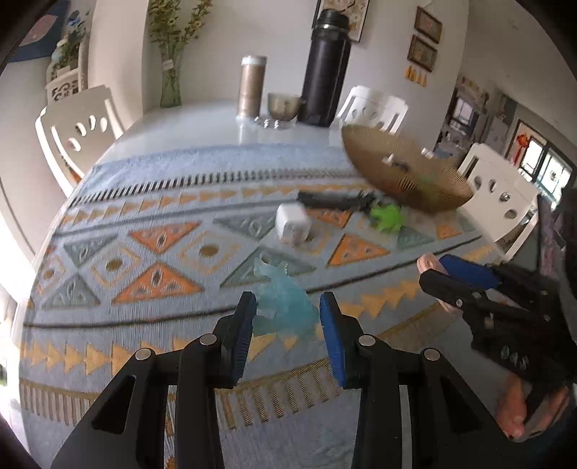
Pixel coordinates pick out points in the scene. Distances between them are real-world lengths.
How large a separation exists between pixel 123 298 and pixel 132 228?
0.297 feet

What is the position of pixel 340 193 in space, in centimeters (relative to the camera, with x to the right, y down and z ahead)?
(7.9, -6.8, 31.0)

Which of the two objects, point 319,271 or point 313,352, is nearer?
point 313,352

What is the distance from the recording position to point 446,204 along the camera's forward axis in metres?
0.253

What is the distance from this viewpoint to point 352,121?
856 mm

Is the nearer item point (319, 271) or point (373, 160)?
point (319, 271)

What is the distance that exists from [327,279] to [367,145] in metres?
0.345

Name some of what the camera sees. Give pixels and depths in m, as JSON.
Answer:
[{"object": "translucent blue toy", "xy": [283, 301], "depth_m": 0.108}, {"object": "wide golden bowl", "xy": [360, 158], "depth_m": 0.286}, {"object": "green toy", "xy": [387, 216], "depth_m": 0.246}, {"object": "black flask", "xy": [326, 68], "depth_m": 0.463}, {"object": "small cup", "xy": [283, 104], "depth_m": 0.537}, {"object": "black bar", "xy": [333, 200], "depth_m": 0.273}]

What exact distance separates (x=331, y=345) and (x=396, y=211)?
0.220 m

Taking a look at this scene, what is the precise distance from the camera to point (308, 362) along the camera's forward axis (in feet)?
0.452

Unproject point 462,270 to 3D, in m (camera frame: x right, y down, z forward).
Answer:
(0.146, 0.025, 0.139)

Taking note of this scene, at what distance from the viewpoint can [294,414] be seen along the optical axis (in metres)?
0.109

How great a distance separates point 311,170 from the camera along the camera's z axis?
0.350m

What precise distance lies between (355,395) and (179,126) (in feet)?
2.066

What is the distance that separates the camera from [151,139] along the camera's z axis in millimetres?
392

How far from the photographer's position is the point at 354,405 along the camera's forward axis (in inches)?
4.52

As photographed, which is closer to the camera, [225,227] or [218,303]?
[218,303]

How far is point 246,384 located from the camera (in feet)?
0.395
